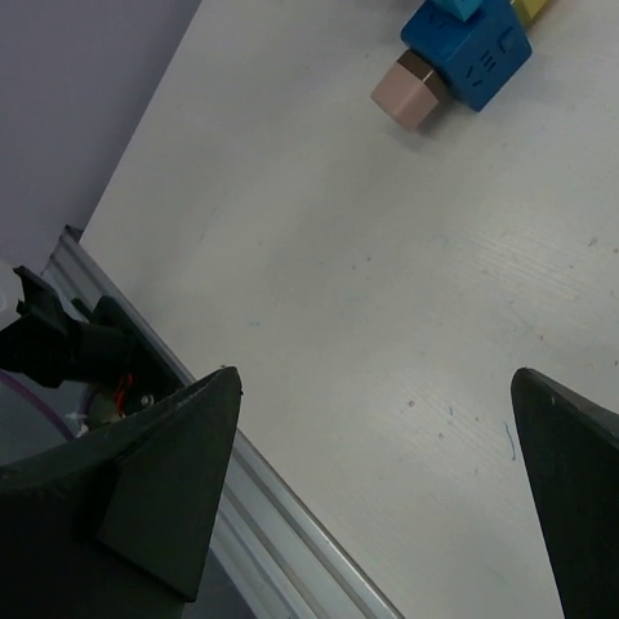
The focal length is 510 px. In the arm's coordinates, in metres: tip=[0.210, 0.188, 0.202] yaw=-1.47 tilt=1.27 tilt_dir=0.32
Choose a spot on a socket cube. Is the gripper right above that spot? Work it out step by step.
Socket cube: at (470, 61)
Going straight down, the gripper lands at: (558, 433)
Error right in the picture ≈ -0.020 m
Error up in the picture ≈ 0.248 m
Picture right, in the arm's axes = (cos(yaw), sin(yaw)) = (cos(-1.47), sin(-1.47)) = (0.101, -0.995)
Picture up, in the arm's axes = (-sin(yaw), cos(yaw)) = (0.995, 0.101)
Move = error right · picture right + error up · picture up = -0.020 · (0.101, -0.995) + 0.248 · (0.995, 0.101) = (0.245, 0.045) m
Target = tip + move = (0.210, 0.188) + (0.245, 0.045) = (0.455, 0.233) m
Distance to move = √(0.245² + 0.045²) = 0.249 m
Lined up (within 0.02 m)? 0.249 ≥ 0.02, so no
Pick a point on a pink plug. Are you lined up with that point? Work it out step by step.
Pink plug: at (408, 93)
Going straight down, the gripper lands at: (558, 433)
Error right in the picture ≈ -0.065 m
Error up in the picture ≈ 0.237 m
Picture right, in the arm's axes = (cos(yaw), sin(yaw)) = (cos(-1.47), sin(-1.47)) = (0.101, -0.995)
Picture up, in the arm's axes = (-sin(yaw), cos(yaw)) = (0.995, 0.101)
Move = error right · picture right + error up · picture up = -0.065 · (0.101, -0.995) + 0.237 · (0.995, 0.101) = (0.229, 0.089) m
Target = tip + move = (0.210, 0.188) + (0.229, 0.089) = (0.439, 0.277) m
Distance to move = √(0.229² + 0.089²) = 0.246 m
Lined up (within 0.02 m)? 0.246 ≥ 0.02, so no
